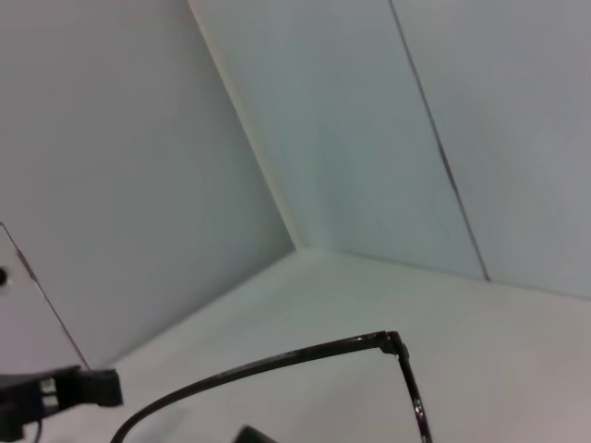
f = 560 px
[request] Am I right that the spot at pixel column 413, row 14 is closer to the camera than the spot at pixel column 288, row 144, or not?
[reply] yes
[request] Am I right that the spot at pixel column 523, row 409 is closer to the camera than the spot at pixel column 319, row 426, or not?
[reply] yes
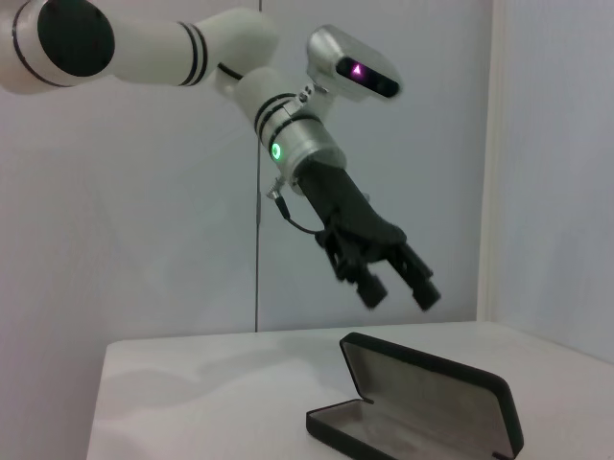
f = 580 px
[request] Am I right that the spot at pixel column 283, row 420 is closer to the camera than the spot at pixel column 196, row 148, or not?
[reply] yes
[request] Am I right that the spot at pixel column 183, row 425 is closer to the camera than the spot at pixel column 60, row 105, or not?
[reply] yes
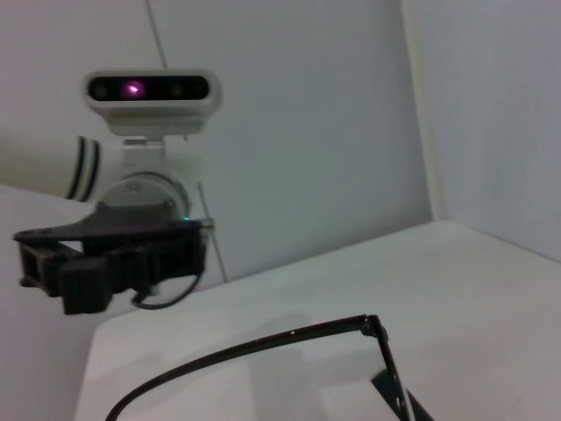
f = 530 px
[request] Am I right that the spot at pixel column 136, row 57 is closer to the camera than the spot at pixel column 326, row 130, or not?
[reply] yes
